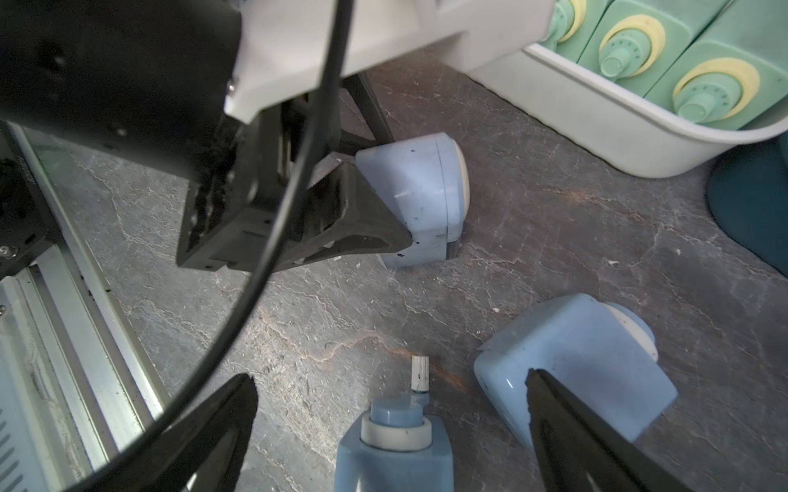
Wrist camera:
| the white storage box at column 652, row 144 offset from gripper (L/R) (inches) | right: 7.1 |
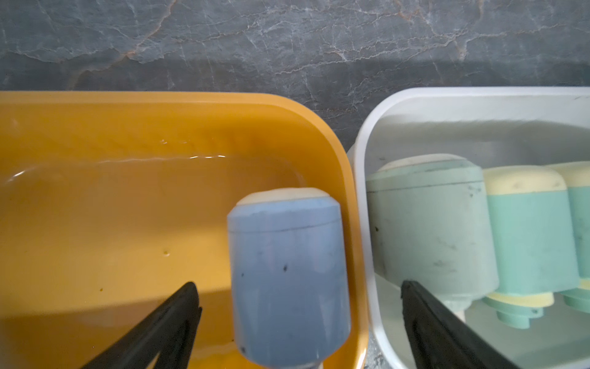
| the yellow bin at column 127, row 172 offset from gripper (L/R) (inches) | left: 5.0 |
